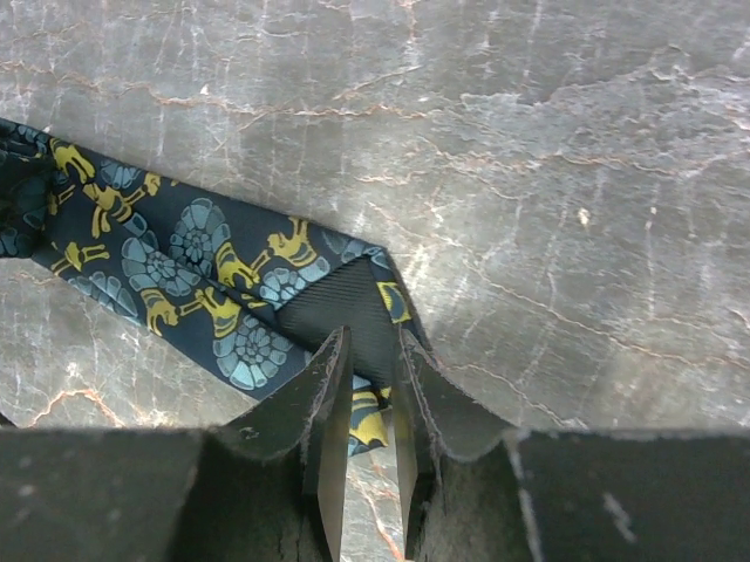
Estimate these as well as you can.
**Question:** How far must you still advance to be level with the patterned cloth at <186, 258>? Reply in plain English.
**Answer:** Along where the gripper points, the separation between its tips and the patterned cloth at <186, 258> is 2.7 in.

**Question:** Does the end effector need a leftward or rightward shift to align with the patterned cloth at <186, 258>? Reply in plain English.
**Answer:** The lateral correction needed for the patterned cloth at <186, 258> is to the left.

